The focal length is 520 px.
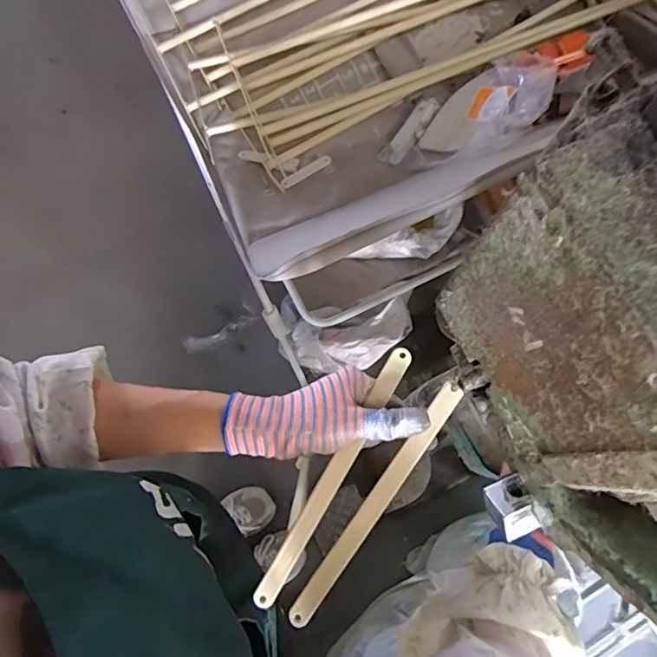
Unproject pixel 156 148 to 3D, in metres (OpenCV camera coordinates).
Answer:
(-0.682, -0.713, 2.063)

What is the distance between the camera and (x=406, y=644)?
45.5 cm

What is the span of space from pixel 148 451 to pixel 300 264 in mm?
297

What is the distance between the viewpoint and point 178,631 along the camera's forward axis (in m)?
0.269

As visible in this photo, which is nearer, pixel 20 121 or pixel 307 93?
pixel 307 93

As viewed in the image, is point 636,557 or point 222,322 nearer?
point 636,557

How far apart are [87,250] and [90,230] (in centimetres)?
6.9

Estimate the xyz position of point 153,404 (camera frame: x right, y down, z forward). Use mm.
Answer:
(-135, 58, 401)

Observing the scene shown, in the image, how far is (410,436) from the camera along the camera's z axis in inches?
16.24

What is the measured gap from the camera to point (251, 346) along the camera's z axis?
154.4 cm

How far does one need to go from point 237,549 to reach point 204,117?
66.7 cm

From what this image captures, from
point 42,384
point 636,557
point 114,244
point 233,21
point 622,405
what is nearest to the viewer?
point 622,405

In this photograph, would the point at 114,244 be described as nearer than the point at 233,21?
No

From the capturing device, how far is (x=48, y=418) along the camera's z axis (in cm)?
37.9

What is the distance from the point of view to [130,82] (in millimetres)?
1966

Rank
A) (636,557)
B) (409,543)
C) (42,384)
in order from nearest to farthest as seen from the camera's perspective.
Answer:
(636,557)
(42,384)
(409,543)

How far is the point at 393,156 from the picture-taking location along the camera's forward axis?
32.23 inches

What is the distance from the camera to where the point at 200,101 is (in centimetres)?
84.8

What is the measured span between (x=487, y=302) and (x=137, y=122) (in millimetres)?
2123

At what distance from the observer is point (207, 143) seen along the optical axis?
0.838 m

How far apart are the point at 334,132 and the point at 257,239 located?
0.221 metres

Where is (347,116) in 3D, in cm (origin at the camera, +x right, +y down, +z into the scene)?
(2.9, -33.1, 81.3)

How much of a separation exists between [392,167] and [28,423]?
63.6cm
